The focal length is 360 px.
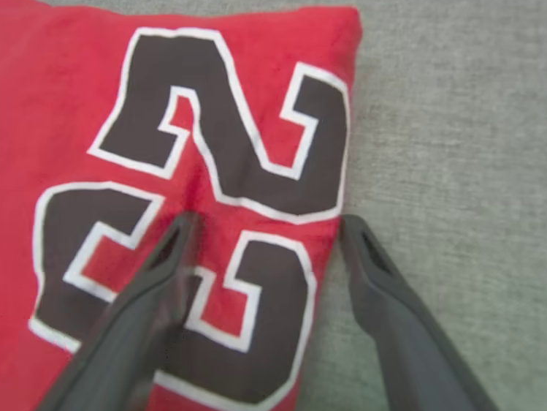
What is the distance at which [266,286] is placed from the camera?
3.57 inches

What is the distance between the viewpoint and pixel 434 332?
2.69 inches

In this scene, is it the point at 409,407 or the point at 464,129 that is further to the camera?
the point at 464,129

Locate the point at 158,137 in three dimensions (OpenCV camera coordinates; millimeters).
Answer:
(-34, -20, 105)

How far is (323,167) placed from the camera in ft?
0.314

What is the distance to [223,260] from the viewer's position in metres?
0.095

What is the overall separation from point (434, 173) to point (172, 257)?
0.075m

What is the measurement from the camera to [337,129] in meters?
0.096

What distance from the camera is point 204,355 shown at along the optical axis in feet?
0.286

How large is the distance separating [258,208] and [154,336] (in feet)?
0.132

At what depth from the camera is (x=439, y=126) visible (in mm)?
106

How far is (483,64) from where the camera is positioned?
0.359ft

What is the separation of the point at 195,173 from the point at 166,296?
37 mm

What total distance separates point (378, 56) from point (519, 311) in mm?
86

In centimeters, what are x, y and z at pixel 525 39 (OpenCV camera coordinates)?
(7.9, -5.2, 10.9)

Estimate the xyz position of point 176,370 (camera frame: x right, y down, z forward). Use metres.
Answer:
(-0.024, 0.040, 0.088)

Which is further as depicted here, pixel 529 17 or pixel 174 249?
pixel 529 17

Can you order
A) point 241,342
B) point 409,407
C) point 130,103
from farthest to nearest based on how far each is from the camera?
point 130,103 > point 241,342 > point 409,407

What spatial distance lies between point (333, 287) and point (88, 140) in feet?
0.292

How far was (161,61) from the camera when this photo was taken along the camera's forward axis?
0.110 meters

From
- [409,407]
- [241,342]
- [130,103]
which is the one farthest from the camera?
[130,103]

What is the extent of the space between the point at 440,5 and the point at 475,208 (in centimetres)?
7.3
